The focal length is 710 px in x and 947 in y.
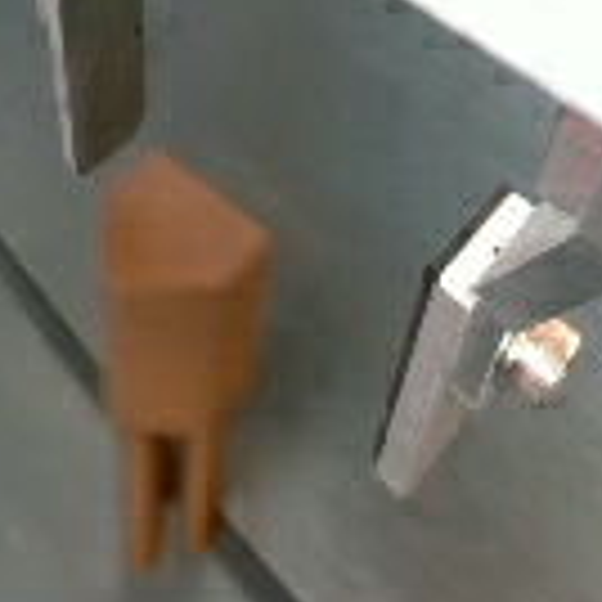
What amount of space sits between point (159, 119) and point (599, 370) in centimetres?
16.3

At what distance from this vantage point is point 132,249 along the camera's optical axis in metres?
0.17

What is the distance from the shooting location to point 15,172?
0.29m

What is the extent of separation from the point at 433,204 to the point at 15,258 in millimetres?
169

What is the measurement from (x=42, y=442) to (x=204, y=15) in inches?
5.24

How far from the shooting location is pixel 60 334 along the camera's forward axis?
280 millimetres

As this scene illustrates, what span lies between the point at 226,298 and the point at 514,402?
0.296 ft

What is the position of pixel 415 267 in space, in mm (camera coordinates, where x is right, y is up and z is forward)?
(34, 7, 224)

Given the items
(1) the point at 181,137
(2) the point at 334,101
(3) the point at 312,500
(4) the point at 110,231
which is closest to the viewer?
(4) the point at 110,231

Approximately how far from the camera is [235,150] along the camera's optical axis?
9.99 inches

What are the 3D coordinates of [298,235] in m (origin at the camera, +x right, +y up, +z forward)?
(-0.001, 0.016, 0.240)

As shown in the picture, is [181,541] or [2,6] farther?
[2,6]

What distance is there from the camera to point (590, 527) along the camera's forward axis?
7.71 inches

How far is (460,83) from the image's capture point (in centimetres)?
23.0

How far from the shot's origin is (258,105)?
10.00 inches

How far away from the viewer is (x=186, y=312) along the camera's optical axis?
0.540ft

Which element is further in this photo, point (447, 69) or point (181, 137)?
point (181, 137)

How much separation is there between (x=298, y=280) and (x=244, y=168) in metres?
0.04

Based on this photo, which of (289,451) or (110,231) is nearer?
(110,231)

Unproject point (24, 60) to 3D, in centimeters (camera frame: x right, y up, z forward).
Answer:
(-11.9, 7.9, 30.1)

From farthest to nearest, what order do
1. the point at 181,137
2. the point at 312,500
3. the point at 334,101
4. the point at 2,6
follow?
1. the point at 2,6
2. the point at 181,137
3. the point at 334,101
4. the point at 312,500

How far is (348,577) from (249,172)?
108 mm

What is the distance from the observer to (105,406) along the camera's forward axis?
263 millimetres
